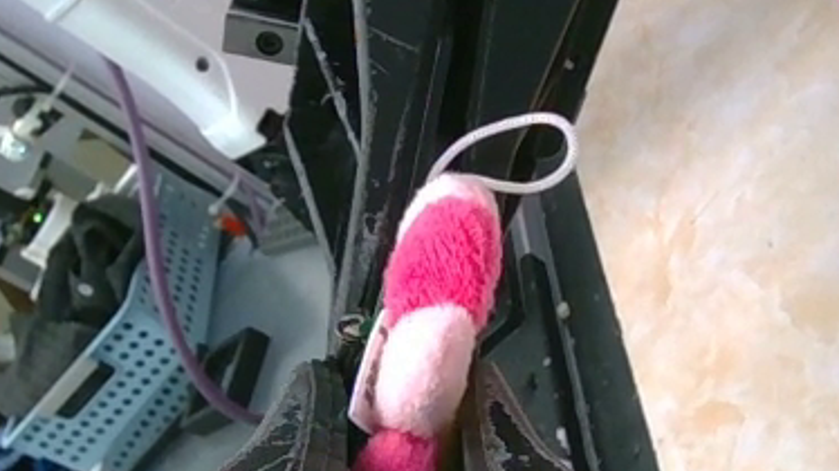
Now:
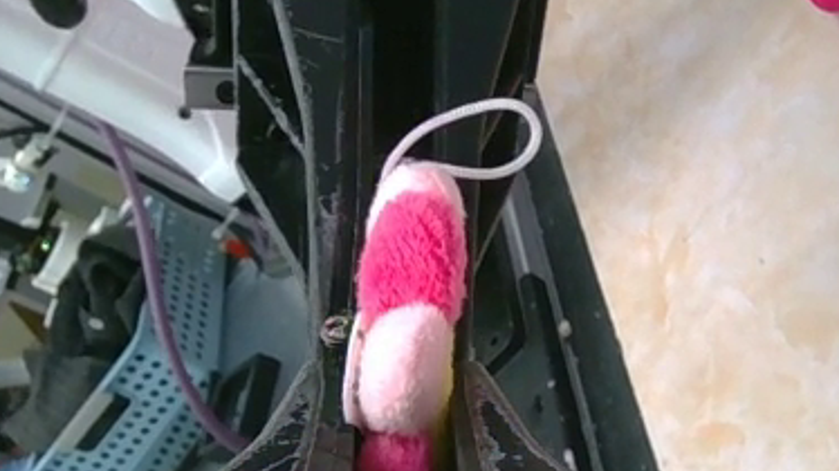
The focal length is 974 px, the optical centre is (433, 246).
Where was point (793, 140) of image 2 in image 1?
[807, 127]
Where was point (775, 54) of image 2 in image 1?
[793, 43]
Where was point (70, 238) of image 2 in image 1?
[64, 208]
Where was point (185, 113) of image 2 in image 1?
[203, 63]
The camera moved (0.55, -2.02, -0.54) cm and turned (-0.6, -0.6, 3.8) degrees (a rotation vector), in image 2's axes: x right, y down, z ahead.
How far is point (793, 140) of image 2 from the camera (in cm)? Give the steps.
Match in image 1: (807, 127)
Lens distortion: small
Without the rotation = (807, 127) rotated by (0.6, 0.6, -3.8) degrees = (810, 91)
Parallax in y = 91 − 140 = -49 px
Pixels from centre = 91 − 246 = -155 px
Depth = (focal length × move down − pixels from centre × move ahead) ÷ parallax = (974 × (-2.02) − (-155) × (-0.54)) ÷ (-49) = (-1967.48 − 83.7) ÷ (-49) = -2051.18 ÷ (-49) = 41.9 cm
